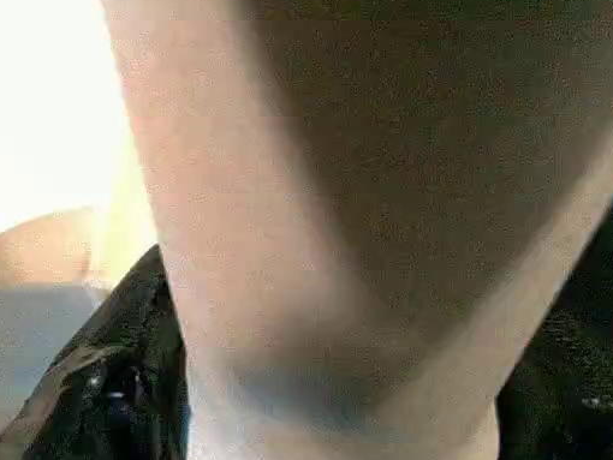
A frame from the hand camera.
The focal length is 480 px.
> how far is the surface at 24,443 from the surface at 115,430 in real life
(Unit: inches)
0.5
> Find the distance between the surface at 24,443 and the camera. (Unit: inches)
2.2
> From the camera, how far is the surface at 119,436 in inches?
2.6
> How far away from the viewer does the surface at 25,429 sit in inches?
2.2
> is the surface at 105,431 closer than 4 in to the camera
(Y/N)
Y.
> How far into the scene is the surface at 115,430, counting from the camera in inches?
2.6
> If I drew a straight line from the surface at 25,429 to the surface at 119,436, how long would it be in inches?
0.5
